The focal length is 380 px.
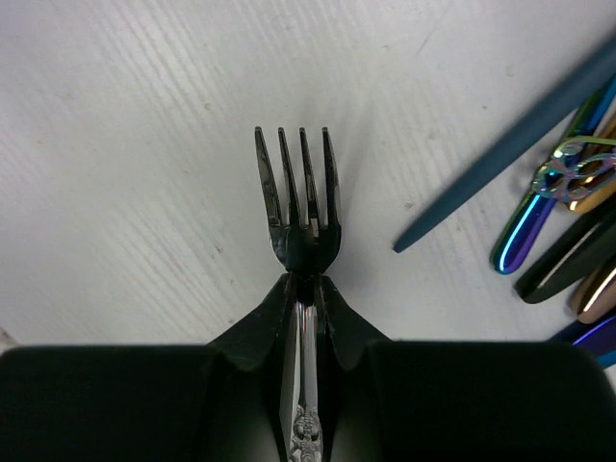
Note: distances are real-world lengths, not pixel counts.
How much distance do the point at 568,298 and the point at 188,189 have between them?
14.9 centimetres

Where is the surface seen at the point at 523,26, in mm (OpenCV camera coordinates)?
(61, -57, 104)

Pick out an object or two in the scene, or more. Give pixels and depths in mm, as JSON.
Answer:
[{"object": "teal handle", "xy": [500, 144], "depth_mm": 118}, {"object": "silver fork", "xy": [307, 248], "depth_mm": 129}]

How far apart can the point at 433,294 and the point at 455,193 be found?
0.043 meters

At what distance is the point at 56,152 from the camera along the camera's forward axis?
0.134 m

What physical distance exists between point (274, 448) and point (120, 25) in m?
0.124

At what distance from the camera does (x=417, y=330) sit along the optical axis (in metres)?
0.156

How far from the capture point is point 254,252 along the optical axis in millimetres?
146

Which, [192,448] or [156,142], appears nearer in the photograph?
[192,448]

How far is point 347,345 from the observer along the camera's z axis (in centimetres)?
7.8

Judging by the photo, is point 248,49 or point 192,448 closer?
point 192,448

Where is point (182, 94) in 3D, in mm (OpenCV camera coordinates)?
(-39, -43, 121)

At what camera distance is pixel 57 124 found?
0.129 m

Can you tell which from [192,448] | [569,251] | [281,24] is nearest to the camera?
[192,448]

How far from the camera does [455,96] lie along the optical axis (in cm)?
11.4

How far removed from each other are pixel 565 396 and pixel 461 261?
0.115 metres

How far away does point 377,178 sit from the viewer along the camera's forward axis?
0.128 meters

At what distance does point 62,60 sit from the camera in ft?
0.392
